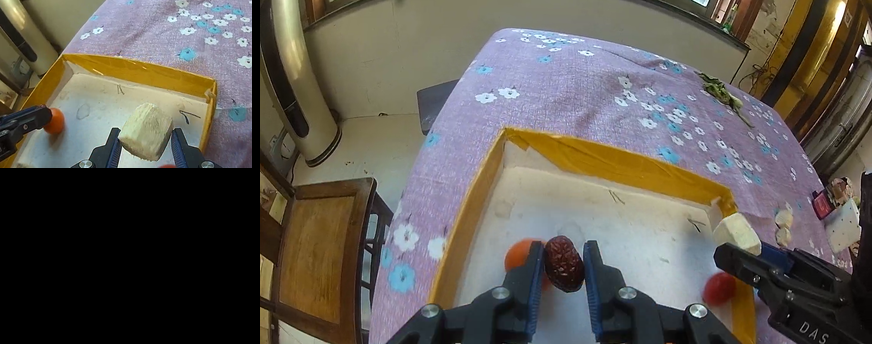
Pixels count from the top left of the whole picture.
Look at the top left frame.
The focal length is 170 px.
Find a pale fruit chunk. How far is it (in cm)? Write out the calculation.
Location: (145, 131)
Edges: (126, 120), (167, 142)
Apparent size = √((167 - 126)² + (142 - 120)²) = 47 px
Actual size ≈ 3.0 cm
Depth = focal length × actual size / apparent size = 170 × 3.0 / 47 = 10.9 cm
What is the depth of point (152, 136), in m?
0.10
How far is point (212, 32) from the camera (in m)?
0.24
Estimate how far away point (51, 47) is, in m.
1.68
